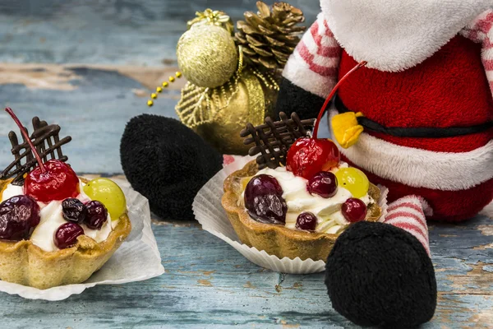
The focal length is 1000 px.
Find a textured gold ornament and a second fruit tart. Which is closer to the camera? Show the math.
Textured gold ornament: pixel (228, 108), depth: about 52.7 cm
Second fruit tart: pixel (296, 192), depth: about 43.0 cm
Comparison: 43.0 < 52.7
Closer to the camera: second fruit tart
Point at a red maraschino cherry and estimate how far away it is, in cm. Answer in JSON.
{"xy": [315, 146], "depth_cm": 44.1}
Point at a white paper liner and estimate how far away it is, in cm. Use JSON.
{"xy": [227, 232], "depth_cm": 46.8}
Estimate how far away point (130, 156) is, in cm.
48.9
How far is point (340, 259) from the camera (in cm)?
38.5
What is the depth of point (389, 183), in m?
0.46
